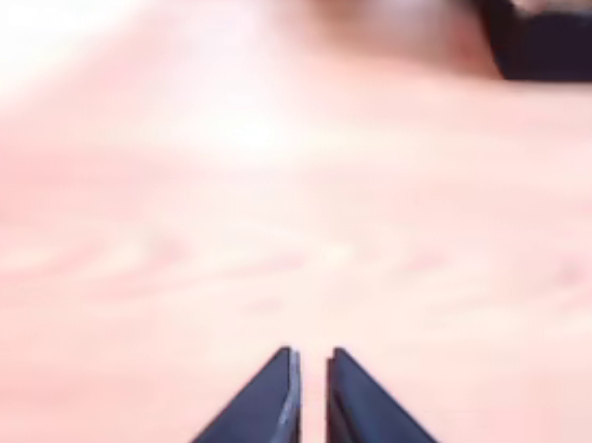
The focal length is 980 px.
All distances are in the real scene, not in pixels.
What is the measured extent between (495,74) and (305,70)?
0.08 meters

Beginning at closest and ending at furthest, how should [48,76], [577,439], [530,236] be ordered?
[577,439] → [530,236] → [48,76]

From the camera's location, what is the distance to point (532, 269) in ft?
1.06

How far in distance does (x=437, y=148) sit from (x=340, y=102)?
0.146ft

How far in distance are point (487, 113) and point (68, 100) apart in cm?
16.3

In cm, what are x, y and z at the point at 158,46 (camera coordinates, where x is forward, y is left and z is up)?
(41.0, 5.8, 7.4)

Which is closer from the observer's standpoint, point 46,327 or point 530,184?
point 46,327

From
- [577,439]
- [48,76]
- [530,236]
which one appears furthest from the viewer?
[48,76]

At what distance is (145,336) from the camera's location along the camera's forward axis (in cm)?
29.7

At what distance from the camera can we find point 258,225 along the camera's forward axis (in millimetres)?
333

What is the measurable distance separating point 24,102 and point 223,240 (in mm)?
108

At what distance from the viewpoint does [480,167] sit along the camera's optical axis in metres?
0.36

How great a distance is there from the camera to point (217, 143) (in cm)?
36.4

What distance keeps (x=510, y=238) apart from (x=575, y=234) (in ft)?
0.07

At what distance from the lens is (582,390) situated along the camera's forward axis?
28.8 cm

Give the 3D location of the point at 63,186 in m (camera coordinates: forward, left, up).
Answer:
(0.343, 0.081, 0.012)

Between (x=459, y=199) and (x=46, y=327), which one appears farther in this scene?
(x=459, y=199)

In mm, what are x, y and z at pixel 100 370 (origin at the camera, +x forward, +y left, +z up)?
(287, 56, -43)

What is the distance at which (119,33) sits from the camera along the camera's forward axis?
0.41m

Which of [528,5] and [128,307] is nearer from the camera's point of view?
[128,307]

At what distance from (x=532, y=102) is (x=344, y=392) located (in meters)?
0.30

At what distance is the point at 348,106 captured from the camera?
0.38m

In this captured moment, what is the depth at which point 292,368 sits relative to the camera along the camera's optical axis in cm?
12.4
